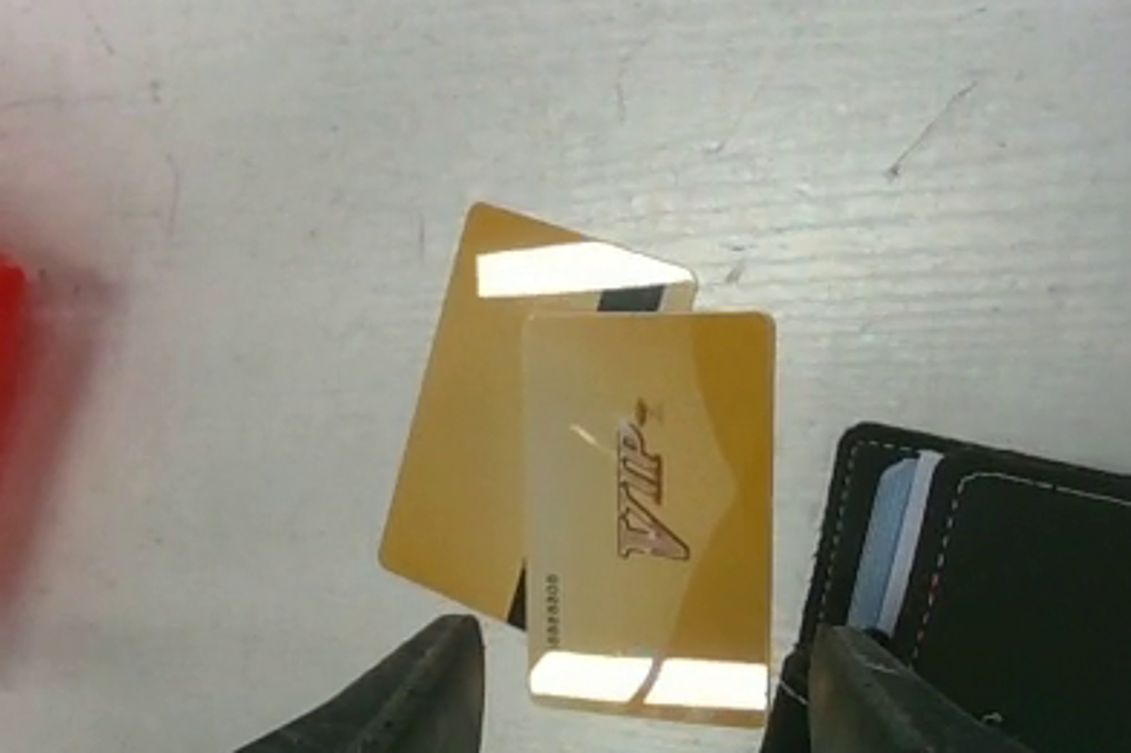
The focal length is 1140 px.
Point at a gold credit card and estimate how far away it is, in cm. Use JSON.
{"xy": [650, 408], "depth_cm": 23.3}
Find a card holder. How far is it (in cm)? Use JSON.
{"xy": [1106, 615], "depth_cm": 17.9}
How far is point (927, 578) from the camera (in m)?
0.17
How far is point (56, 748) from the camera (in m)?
0.30
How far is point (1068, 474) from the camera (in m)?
0.17
